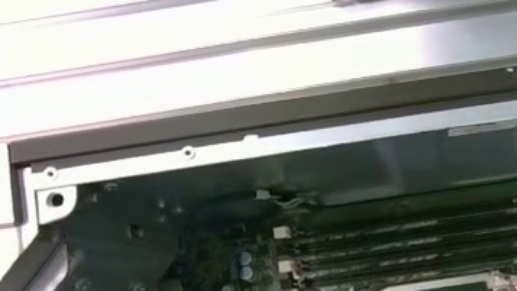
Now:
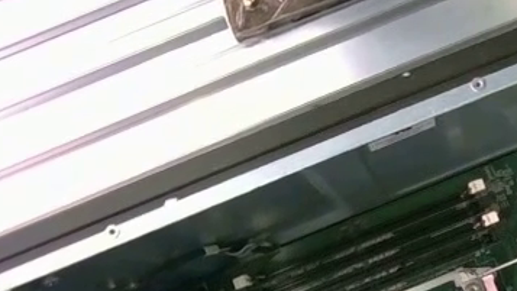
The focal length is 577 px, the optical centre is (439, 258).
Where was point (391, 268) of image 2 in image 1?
[429, 255]
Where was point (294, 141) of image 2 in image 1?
[385, 108]
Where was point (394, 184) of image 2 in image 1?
[453, 174]
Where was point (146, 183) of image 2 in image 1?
[231, 114]
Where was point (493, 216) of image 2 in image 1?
out of view
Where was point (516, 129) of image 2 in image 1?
out of view
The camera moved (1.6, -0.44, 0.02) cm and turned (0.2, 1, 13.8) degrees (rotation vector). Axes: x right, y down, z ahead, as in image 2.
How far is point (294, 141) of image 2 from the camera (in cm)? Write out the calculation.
In image 1: (385, 108)
Lens distortion: small
With the camera's turn undone = (385, 108) rotated by (-0.2, -1, -13.8) degrees = (341, 128)
Parallax in x = 341 - 294 = 47 px
Pixels from centre = 341 - 439 = -98 px
Depth = (focal length × move right - pixels from centre × move ahead) / parallax = (577 × 1.6 - (-98) × 0.02) / 47 = (923.2 - (-1.96)) / 47 = 925.16 / 47 = 19.7 cm
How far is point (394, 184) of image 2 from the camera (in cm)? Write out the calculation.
In image 1: (453, 174)
Lens distortion: small
With the camera's turn undone = (453, 174) rotated by (-0.2, -1, -13.8) degrees = (423, 176)
Parallax in x = 423 - 394 = 29 px
Pixels from centre = 423 - 439 = -16 px
Depth = (focal length × move right - pixels from centre × move ahead) / parallax = (577 × 1.6 - (-16) × 0.02) / 29 = (923.2 - (-0.32)) / 29 = 923.52 / 29 = 31.8 cm
